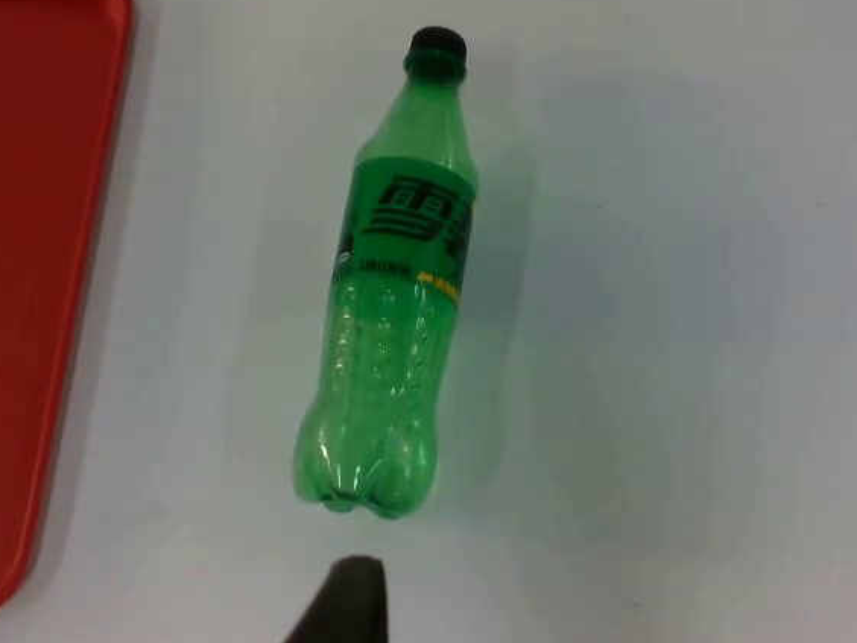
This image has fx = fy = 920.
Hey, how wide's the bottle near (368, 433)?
0.058 m.
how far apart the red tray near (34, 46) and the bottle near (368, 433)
0.308 m.
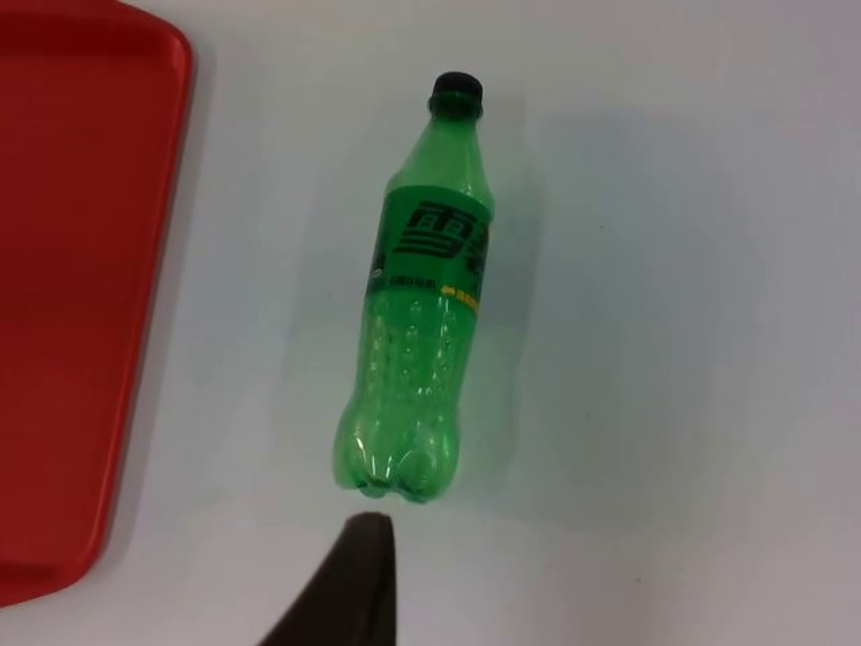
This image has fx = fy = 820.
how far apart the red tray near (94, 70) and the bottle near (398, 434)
0.331 m.
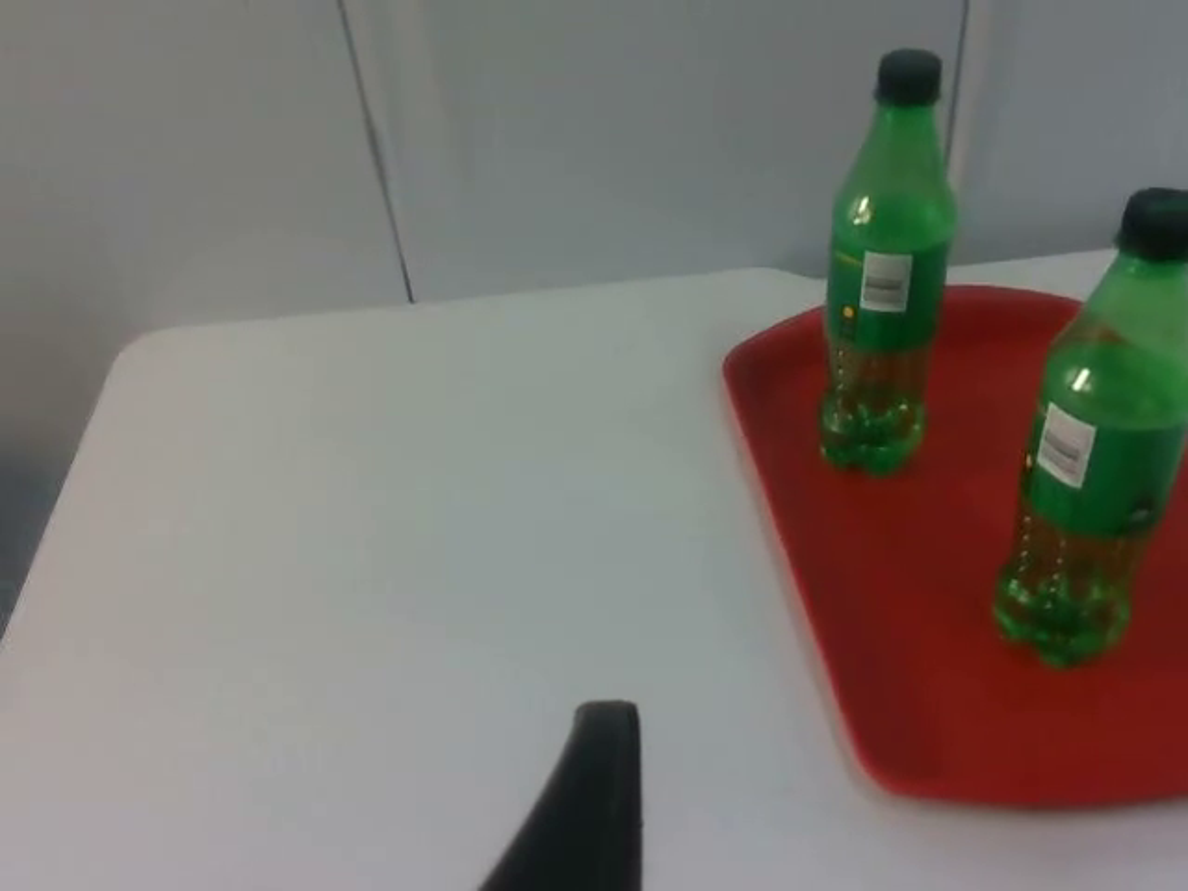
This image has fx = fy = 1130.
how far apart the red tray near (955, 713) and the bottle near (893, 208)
0.244 m.
